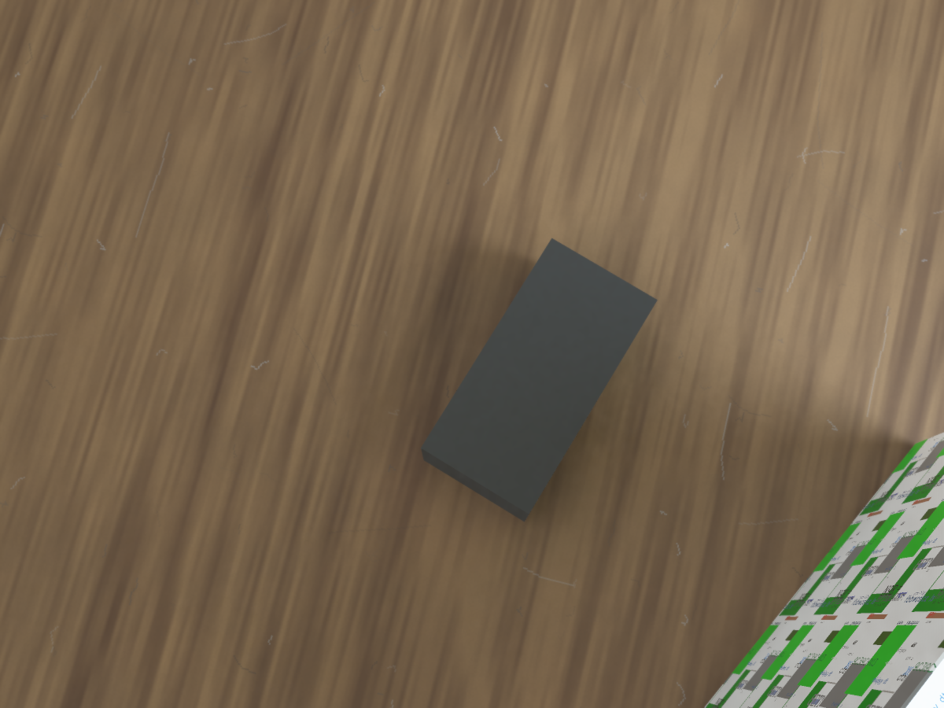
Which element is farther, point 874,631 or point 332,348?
point 332,348

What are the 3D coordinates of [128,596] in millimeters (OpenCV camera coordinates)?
(-140, 99, 531)

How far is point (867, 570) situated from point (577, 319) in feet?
0.475

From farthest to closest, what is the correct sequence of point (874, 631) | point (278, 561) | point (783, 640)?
point (278, 561) > point (783, 640) > point (874, 631)

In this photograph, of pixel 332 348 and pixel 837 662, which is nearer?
pixel 837 662

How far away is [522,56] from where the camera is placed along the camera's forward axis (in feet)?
1.904

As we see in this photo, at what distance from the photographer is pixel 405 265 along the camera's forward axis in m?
0.560

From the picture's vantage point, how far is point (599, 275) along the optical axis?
0.520 meters

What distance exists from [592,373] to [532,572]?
8.8cm

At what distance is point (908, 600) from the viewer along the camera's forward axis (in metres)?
0.384

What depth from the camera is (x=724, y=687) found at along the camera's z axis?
51.7 cm

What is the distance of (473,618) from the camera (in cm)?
53.1

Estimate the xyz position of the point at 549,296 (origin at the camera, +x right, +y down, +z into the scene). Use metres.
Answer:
(0.031, -0.023, 0.518)

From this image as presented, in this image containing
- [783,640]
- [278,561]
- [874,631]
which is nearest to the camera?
[874,631]

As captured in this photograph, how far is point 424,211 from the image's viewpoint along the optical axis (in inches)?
22.26

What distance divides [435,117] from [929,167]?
0.217m

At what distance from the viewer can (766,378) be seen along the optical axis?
1.809 ft

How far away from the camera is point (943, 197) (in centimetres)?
56.8

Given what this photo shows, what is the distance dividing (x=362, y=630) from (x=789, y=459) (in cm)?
19.0

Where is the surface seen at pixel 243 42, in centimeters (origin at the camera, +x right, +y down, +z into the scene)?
(-10.2, -13.9, 58.1)

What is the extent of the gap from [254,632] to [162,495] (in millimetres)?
68

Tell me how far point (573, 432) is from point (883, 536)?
0.394 feet
